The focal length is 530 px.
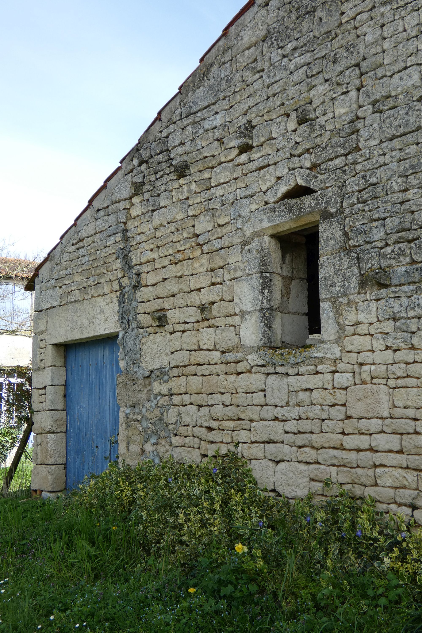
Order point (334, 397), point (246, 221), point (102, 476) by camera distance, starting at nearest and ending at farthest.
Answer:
1. point (334, 397)
2. point (246, 221)
3. point (102, 476)

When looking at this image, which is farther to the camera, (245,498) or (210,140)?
(210,140)

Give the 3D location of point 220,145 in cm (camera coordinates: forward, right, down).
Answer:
(458, 8, -148)

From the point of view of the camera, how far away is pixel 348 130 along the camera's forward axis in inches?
144

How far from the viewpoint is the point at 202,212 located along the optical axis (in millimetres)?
4711

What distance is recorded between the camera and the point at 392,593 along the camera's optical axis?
9.10ft

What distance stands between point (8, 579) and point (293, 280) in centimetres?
310

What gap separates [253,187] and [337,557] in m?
2.74

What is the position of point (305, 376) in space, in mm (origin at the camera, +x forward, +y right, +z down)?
(3801, 672, 429)

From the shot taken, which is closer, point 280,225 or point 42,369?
point 280,225

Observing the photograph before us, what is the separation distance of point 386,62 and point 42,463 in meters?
5.45

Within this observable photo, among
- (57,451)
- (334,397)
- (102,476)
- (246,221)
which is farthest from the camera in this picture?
(57,451)

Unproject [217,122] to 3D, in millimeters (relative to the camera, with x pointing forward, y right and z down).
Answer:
(4621, 60, -1687)

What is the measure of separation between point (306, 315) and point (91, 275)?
8.72 ft

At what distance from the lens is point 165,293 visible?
5.03 meters

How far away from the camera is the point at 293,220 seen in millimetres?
3988

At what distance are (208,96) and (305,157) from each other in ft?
4.39

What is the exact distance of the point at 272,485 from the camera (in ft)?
12.9

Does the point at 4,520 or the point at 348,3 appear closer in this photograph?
the point at 348,3

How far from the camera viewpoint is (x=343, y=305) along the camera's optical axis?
3617 millimetres

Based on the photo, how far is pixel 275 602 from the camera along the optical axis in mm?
3092

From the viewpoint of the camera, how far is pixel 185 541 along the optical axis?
150 inches

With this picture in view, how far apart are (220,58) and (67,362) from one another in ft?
12.6
